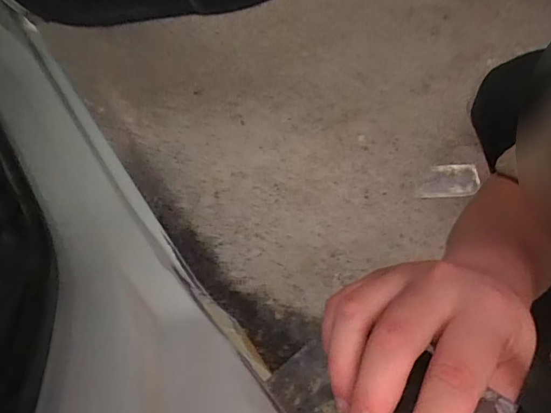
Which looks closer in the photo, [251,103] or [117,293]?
[117,293]

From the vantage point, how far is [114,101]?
0.965 metres

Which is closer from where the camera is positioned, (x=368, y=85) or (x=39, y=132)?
(x=39, y=132)

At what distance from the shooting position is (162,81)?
101.9 centimetres

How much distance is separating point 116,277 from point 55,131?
269 millimetres

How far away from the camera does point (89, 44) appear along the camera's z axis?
1070 millimetres

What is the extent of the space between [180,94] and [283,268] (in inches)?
19.54

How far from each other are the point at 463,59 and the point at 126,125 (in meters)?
0.862

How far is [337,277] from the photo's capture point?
0.824 meters

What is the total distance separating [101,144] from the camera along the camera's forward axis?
62.2cm

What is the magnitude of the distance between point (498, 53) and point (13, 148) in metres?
1.141

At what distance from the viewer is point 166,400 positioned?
26.6 centimetres

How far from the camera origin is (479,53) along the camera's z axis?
112.1 cm

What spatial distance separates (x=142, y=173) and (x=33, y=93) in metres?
0.324

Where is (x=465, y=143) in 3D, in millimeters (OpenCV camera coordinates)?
(424, -140, 951)

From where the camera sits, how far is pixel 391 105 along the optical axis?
3.304 ft

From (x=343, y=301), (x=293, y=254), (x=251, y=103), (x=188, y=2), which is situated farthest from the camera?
(x=251, y=103)

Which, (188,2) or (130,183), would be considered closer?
(188,2)

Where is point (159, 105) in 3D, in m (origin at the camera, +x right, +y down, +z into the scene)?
(-0.273, -0.236, 1.002)

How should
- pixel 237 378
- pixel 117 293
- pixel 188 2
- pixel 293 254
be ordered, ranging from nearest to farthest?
pixel 237 378 < pixel 117 293 < pixel 188 2 < pixel 293 254

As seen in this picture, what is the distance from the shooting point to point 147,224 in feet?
1.840

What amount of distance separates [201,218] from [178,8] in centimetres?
41.7

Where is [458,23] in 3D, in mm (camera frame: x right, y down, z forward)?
(502, -502, 1170)
